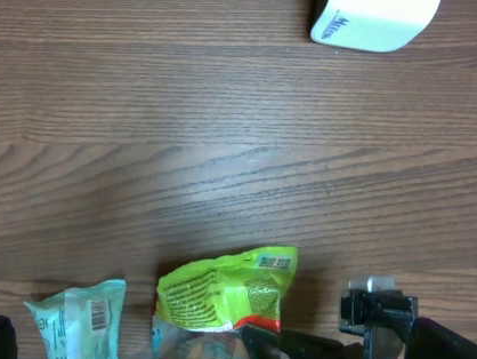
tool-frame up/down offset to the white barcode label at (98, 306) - Down: 14.4 centimeters
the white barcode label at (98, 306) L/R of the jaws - Left
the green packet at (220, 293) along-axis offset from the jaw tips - 17.3 centimeters
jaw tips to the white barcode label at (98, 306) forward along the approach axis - 17.6 centimeters
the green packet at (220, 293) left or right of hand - Right
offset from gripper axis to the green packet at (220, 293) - Right: 1.2 centimeters / down: 12.6 centimeters
